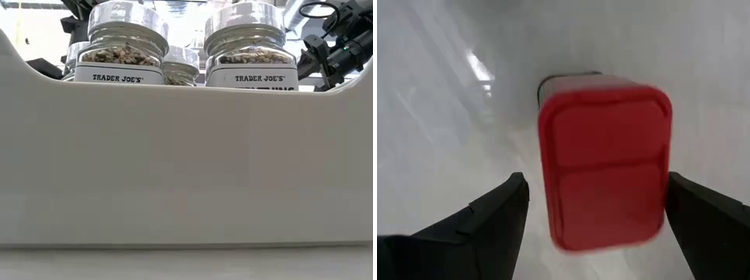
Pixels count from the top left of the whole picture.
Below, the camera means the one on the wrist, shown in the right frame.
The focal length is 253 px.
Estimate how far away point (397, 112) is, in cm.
14.8
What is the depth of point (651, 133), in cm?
8.5
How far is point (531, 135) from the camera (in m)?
0.17
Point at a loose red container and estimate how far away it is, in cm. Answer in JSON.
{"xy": [605, 168], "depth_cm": 8.6}
